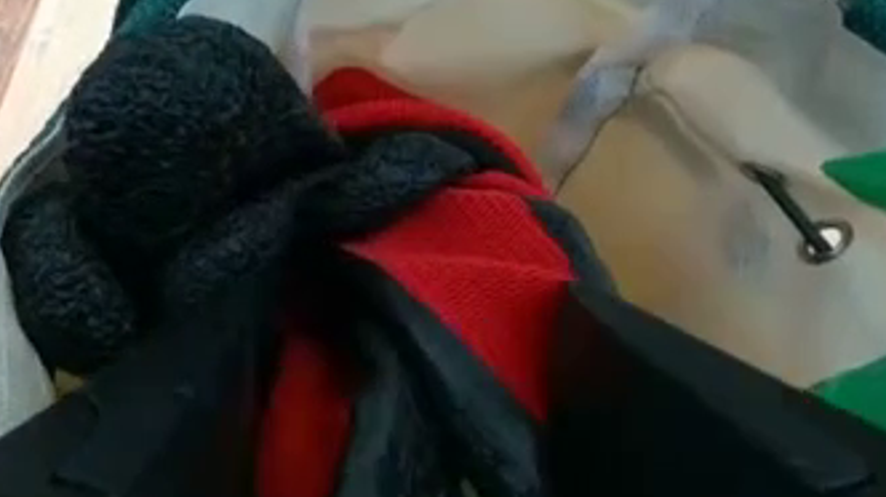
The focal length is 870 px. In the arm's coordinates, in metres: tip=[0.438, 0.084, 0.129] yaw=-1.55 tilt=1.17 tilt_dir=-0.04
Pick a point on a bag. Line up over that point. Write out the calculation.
Bag: pixel (553, 4)
Spot straight below the gripper: (401, 316)
Gap right in the picture ≈ 0.043 m
Gap up in the picture ≈ 0.098 m
Picture right, in the arm's axes = (cos(yaw), sin(yaw)) = (cos(-1.55), sin(-1.55)) = (0.021, -1.000)
Picture up, in the arm's axes = (-sin(yaw), cos(yaw)) = (1.000, 0.021)
Move = gap right · picture right + gap up · picture up = 0.043 · (0.021, -1.000) + 0.098 · (1.000, 0.021) = (0.099, -0.041) m
Goal = tip + move = (0.438, 0.084) + (0.099, -0.041) = (0.537, 0.043) m
Distance to move = √(0.099² + (-0.041)²) = 0.107 m
Lined up to begin with (within 0.02 m)? 0.107 ≥ 0.02, so no
